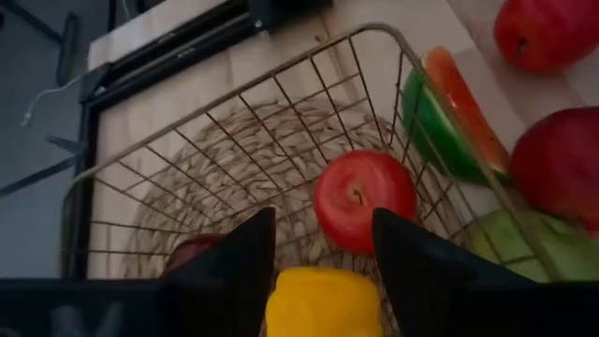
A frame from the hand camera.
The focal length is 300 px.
Query: What is the vertical displacement of the yellow fruit from the gripper axis in the gripper's own frame in mm? A rough figure will do.
Result: 99 mm down.
Query: Is the gripper more to the left than the red apple is?
Result: Yes.
Query: If I'm looking through this camera, how far away is the red apple in mm? A rough figure will do.
Result: 216 mm.
Query: With 30 mm more along my pointing direction, would I still be short of the yellow fruit?
Result: Yes.
